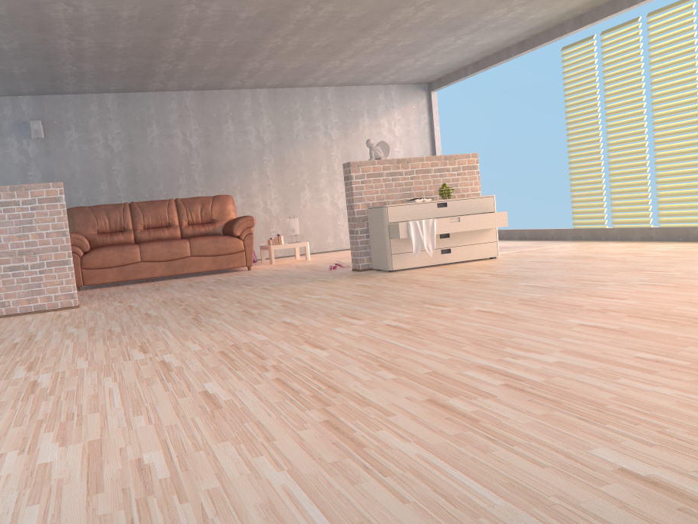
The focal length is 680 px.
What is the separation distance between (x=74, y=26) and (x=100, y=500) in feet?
18.5

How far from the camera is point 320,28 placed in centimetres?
697

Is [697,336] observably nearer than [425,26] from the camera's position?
Yes

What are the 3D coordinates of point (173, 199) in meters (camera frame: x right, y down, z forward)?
(-2.23, -0.79, 8.63)

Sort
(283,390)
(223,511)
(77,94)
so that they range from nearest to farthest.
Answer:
(223,511), (283,390), (77,94)

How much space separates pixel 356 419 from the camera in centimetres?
193

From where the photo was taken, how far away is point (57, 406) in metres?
2.38

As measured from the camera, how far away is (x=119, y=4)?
222 inches

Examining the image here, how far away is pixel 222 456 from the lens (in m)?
1.72

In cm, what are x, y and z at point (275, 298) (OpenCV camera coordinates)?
(-55, 27, 504)

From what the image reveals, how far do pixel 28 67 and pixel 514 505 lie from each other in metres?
7.59

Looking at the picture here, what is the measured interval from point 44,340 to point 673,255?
4615 millimetres

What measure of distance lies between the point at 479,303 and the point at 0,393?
2.46 m

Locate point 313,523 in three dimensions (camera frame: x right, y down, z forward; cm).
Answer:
(-7, 50, 130)

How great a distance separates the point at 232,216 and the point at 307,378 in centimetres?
650

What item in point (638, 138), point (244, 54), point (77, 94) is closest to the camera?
point (638, 138)

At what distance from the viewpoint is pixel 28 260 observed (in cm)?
553

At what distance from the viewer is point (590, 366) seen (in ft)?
7.47

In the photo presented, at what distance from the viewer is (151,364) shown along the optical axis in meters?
2.99

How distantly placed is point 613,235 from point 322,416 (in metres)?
6.21

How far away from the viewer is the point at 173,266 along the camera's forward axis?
780 cm

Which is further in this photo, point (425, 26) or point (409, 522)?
point (425, 26)

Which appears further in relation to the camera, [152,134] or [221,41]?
[152,134]
